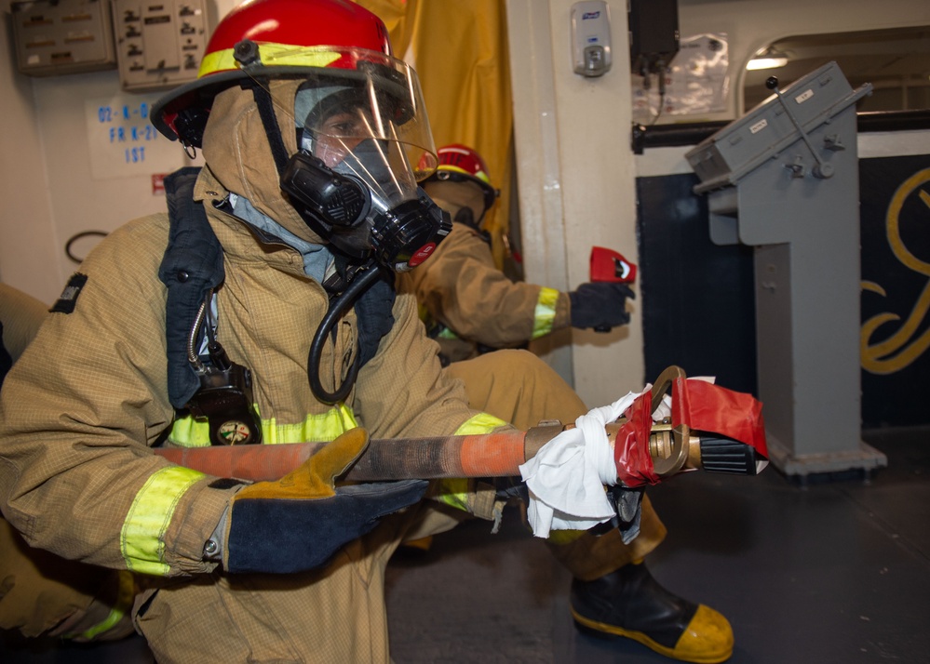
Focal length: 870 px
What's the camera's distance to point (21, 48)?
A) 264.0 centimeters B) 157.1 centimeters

A

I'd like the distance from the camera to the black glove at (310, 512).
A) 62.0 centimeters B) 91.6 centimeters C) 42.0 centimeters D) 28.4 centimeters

B

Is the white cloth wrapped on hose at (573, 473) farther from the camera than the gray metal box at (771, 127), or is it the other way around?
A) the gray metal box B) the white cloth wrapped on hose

A

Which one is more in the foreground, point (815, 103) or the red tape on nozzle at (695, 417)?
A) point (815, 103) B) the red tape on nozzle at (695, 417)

B

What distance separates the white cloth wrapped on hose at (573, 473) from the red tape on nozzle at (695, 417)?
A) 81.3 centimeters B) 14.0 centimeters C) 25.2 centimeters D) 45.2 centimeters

B

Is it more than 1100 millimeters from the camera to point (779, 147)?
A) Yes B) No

A

